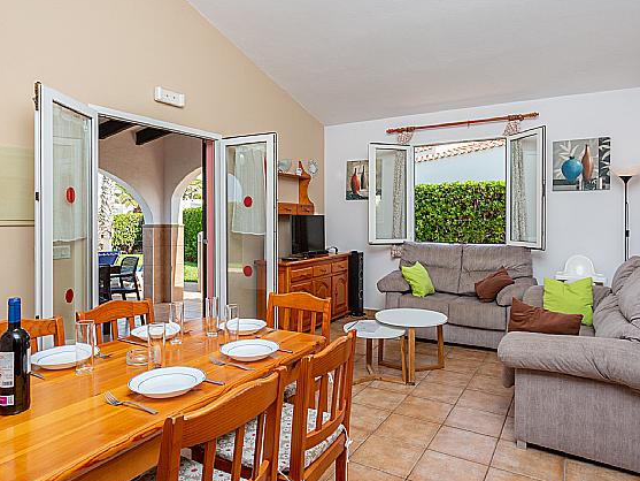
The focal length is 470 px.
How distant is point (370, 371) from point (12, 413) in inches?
117

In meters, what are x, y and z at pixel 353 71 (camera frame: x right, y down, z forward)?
(0.37, -1.86, 5.19)

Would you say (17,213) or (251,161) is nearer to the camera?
(17,213)

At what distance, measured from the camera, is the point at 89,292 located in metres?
3.53

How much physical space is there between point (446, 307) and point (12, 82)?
4.13 meters

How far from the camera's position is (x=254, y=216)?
4.85m

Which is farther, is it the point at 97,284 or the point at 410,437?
the point at 97,284

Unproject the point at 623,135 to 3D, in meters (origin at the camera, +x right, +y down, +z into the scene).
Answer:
(3.22, -1.12, 4.86)

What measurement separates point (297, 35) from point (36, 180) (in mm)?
2813

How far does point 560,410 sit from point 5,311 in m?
3.51

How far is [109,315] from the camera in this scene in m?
2.43

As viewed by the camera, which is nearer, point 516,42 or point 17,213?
point 17,213

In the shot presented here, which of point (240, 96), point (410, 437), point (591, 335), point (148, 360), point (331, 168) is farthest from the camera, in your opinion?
point (331, 168)

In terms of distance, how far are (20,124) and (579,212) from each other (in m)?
5.23

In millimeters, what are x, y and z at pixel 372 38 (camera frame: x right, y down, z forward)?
(515, -1951, 4541)

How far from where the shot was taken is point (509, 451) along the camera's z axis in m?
2.64

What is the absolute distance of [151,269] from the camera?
781cm

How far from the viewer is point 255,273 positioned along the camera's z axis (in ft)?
16.3

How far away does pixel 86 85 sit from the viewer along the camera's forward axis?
368 centimetres

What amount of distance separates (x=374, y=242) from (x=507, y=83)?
2.39m

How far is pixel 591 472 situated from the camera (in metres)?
2.41

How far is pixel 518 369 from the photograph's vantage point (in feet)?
8.69

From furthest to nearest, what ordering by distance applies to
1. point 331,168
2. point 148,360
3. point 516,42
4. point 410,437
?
point 331,168 > point 516,42 > point 410,437 > point 148,360
